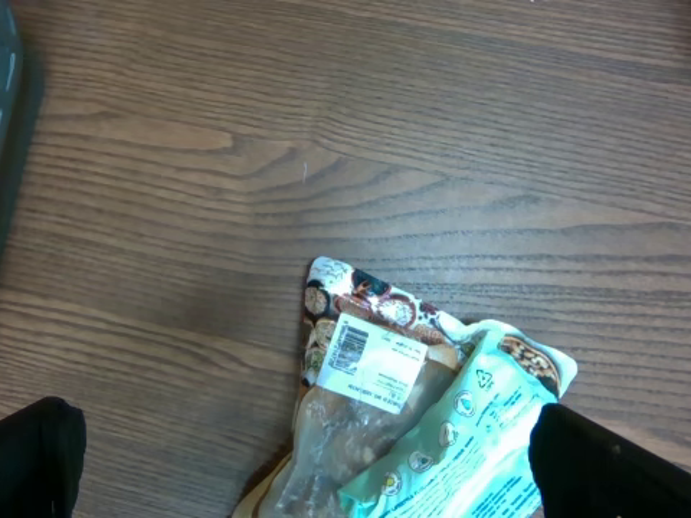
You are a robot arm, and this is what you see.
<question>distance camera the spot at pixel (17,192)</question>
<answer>It's roughly 27.2 cm from the lens.</answer>
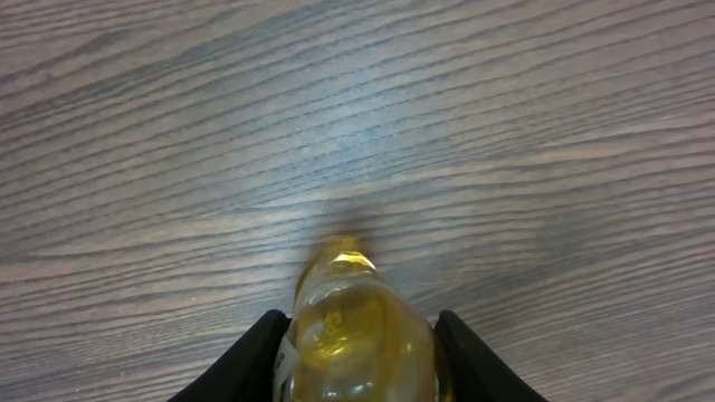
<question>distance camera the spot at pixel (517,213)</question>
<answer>It's roughly 22.4 cm from the lens.</answer>
